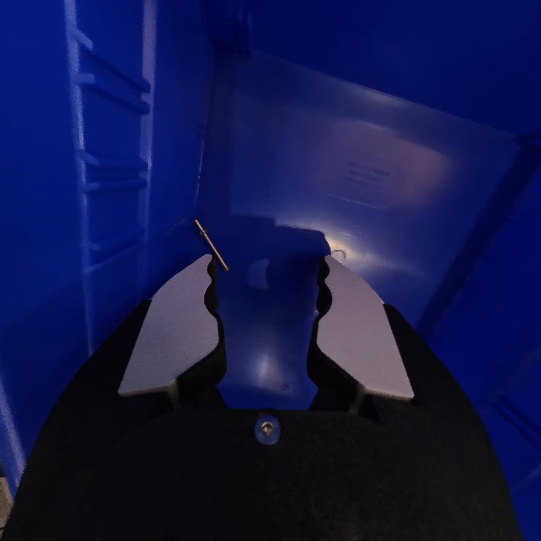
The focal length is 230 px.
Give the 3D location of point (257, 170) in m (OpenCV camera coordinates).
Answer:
(-0.007, -0.056, 0.128)

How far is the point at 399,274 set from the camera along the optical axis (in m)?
0.153

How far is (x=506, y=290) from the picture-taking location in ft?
0.432

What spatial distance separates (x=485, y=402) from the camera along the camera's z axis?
0.432 ft

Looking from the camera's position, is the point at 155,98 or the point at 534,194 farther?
the point at 534,194

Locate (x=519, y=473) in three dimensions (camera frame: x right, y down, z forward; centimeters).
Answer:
(12.4, 10.1, 11.3)

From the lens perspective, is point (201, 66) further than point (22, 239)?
Yes

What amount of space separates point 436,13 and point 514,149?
101 mm

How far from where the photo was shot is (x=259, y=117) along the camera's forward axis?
0.387 ft

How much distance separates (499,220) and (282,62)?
0.505ft

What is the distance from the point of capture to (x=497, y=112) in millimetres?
107

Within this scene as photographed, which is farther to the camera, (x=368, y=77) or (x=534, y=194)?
(x=534, y=194)

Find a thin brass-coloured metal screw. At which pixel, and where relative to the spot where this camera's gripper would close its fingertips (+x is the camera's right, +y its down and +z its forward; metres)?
(211, 245), offset (-0.036, -0.008, -0.003)

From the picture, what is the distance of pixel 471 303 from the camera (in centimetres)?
14.9

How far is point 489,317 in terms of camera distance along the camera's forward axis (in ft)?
0.452

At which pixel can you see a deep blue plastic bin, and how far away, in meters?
(380, 146), 0.124 meters

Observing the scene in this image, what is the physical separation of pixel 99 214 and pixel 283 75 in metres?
0.107

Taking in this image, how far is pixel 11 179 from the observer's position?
44 millimetres
